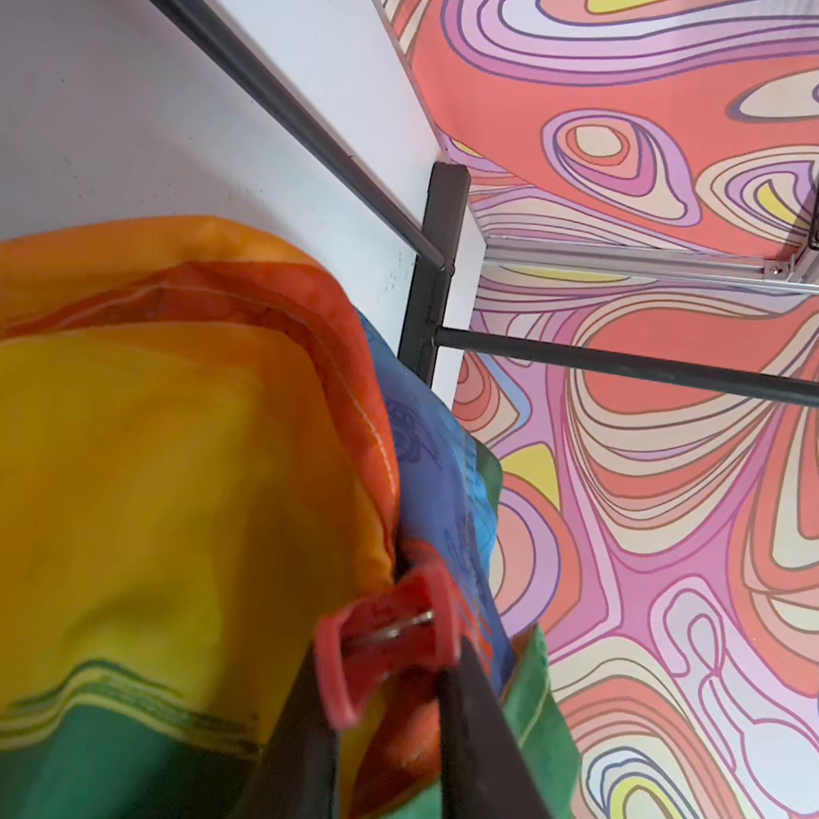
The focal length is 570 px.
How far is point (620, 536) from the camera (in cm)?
80.0
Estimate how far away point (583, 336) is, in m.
0.904
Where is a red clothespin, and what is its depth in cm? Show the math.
Pixel: (394, 631)
Edge pixels: (318, 683), (455, 608)
Size in pixels = √((455 − 318)² + (683 − 608)²) = 156 px
Physical size ≈ 2.2 cm
Depth = focal length × physical size ÷ size in pixels = 570 × 2.2 ÷ 156 = 8.0 cm
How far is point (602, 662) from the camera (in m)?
0.765
